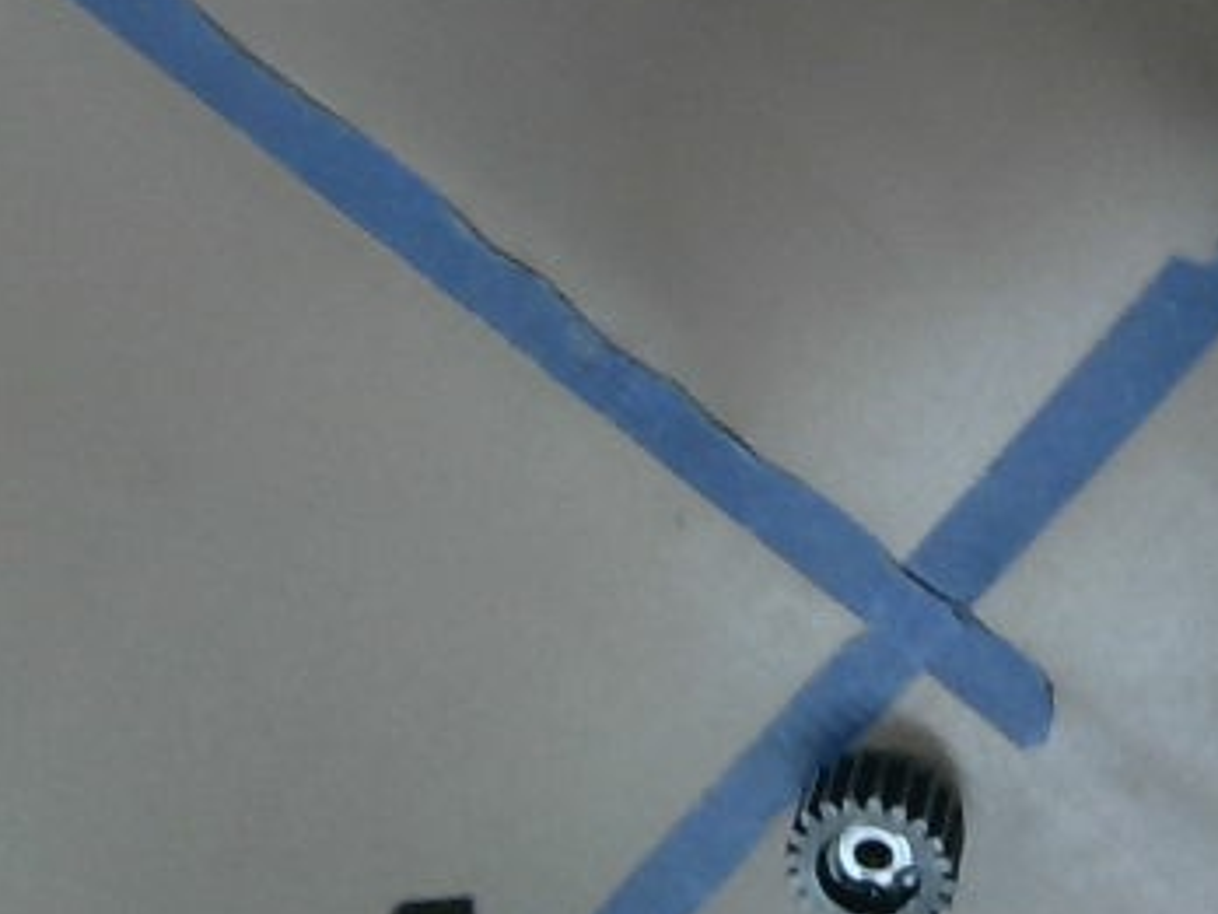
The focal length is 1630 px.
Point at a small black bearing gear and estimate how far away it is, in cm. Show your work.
Location: (876, 842)
Opposite edges: (802, 802), (958, 880)
Apparent size = sqrt((958 - 802)**2 + (880 - 802)**2) = 174 px
Physical size ~ 2.4 cm
Depth = focal length * physical size / apparent size = 1630 * 2.4 / 174 = 22.5 cm
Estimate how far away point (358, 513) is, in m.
0.234
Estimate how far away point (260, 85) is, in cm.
21.9
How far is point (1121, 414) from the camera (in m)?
0.208
